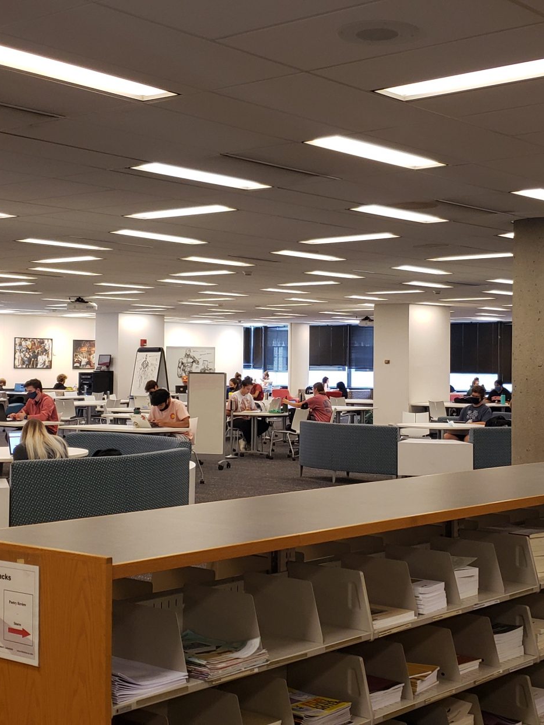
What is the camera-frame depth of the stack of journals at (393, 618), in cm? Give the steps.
Edge pixels: (371, 617), (416, 617)
True size parallel to the image plane ≈ 14.3 cm
Apparent size = 416 − 371 = 45 px
Focal length ≈ 1010 px
Depth = focal length × true size / apparent size = 1010 × 14.3 / 45 = 321.0 cm
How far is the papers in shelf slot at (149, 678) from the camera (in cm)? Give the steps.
Edge pixels: (111, 680), (187, 680)
True size parallel to the image plane ≈ 18.6 cm
Apparent size = 187 − 111 = 76 px
Depth = focal length × true size / apparent size = 1010 × 18.6 / 76 = 247.2 cm
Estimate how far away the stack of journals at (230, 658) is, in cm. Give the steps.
Edge pixels: (183, 652), (268, 660)
True size parallel to the image plane ≈ 22.8 cm
Apparent size = √((268 − 183)² + (660 − 652)²) = 85 px
Depth = focal length × true size / apparent size = 1010 × 22.8 / 85 = 270.9 cm
